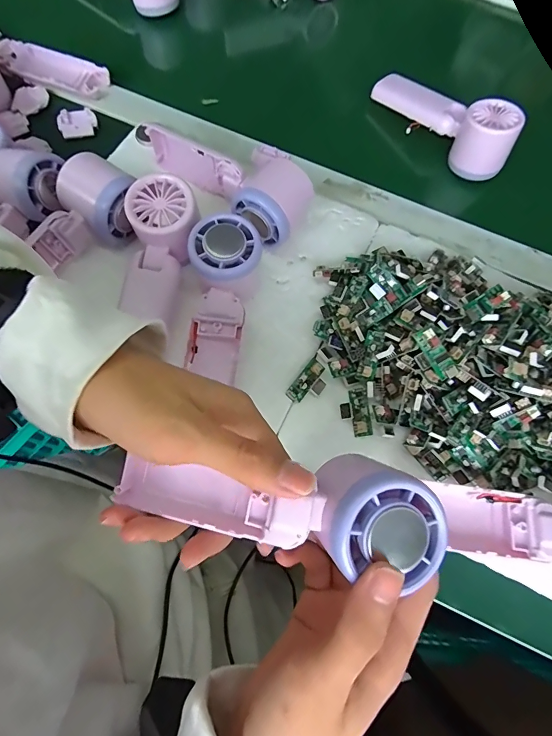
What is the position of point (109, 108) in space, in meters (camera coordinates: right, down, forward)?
(-0.183, -0.286, 0.425)

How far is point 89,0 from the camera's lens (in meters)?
0.513

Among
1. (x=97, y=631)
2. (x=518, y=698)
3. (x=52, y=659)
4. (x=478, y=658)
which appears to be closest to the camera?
(x=52, y=659)

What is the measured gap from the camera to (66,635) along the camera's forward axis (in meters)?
0.248

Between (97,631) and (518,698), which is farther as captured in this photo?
(518,698)

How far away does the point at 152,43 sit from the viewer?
512 millimetres

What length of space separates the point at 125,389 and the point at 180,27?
58.1 centimetres

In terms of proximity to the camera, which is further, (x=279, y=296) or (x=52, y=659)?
(x=279, y=296)

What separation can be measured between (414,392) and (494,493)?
88 millimetres

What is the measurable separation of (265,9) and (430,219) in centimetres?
39.1

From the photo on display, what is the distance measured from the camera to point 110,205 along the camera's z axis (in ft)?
1.014

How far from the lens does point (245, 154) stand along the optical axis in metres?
0.394

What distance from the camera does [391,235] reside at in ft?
1.223

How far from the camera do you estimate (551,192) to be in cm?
74.6

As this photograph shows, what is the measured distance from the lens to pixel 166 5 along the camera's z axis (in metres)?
0.473

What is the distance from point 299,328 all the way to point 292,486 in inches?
7.26

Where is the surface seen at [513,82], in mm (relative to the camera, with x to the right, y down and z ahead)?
(425, -511, 693)

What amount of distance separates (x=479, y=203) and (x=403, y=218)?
0.571m

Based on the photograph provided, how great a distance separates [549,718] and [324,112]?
1003mm

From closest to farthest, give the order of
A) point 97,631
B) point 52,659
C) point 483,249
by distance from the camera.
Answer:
point 52,659
point 97,631
point 483,249

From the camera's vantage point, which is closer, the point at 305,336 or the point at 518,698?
the point at 305,336

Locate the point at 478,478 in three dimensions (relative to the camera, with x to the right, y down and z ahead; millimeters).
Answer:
(151, 83, 289)

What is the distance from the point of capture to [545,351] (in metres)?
0.269
